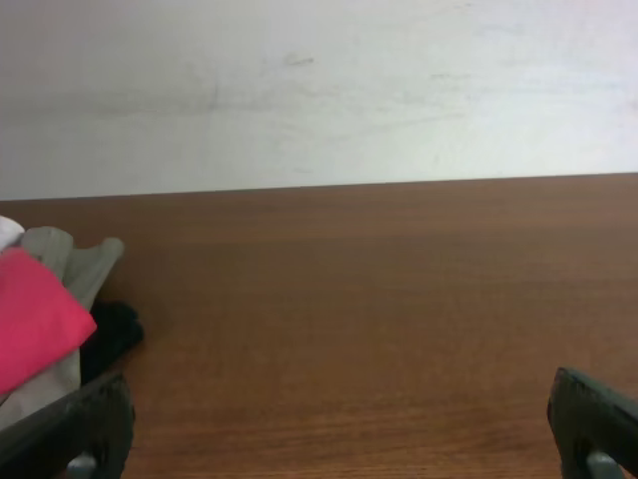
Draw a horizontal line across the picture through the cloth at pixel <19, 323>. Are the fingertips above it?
No.
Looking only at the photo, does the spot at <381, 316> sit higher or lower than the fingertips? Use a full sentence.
The spot at <381, 316> is higher in the photo.
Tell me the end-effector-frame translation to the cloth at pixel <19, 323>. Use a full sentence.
Move 8.2 in to the left, 3.8 in down and 6.0 in forward.
